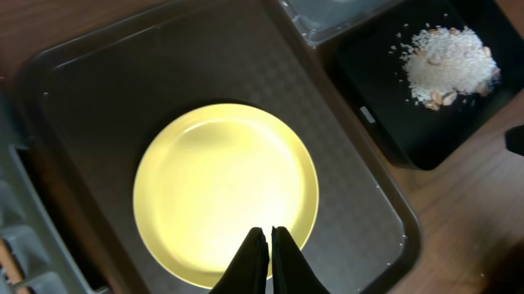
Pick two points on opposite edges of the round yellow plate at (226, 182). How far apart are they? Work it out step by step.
Physical span ≈ 19.2 cm
Edges: (138, 227), (307, 152)
Span in pixels = √((307 − 138)² + (227 − 152)²) = 185 px
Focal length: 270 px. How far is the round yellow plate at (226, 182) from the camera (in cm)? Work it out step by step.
Distance from the camera = focal length × physical span / span in pixels = 270 × 19.2 / 185 = 28.0 cm
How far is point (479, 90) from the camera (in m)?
0.38
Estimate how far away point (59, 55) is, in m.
0.27
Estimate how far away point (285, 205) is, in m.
0.30
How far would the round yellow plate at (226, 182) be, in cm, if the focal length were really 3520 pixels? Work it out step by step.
Distance from the camera = focal length × physical span / span in pixels = 3520 × 19.2 / 185 = 365.3 cm
